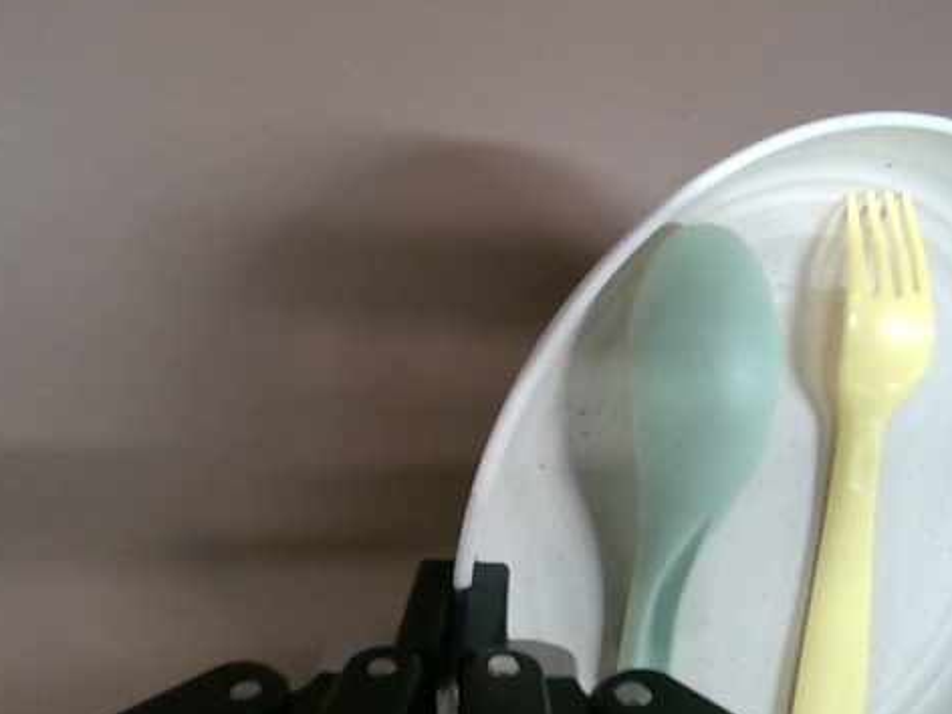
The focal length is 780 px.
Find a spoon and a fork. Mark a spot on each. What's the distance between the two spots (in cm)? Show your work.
Spoon: at (702, 319), depth ≈ 15.4 cm
Fork: at (888, 339), depth ≈ 17.4 cm
Gap across the image ≈ 4.7 cm
Depth gap = 17.4 − 15.4 = 2.0 cm
Straight-line distance = √(gap across the image² + depth gap²) = √(4.7² + 2.0²) = 5.1 cm
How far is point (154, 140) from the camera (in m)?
0.219
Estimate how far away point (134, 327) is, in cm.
22.5
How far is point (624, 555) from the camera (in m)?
0.169
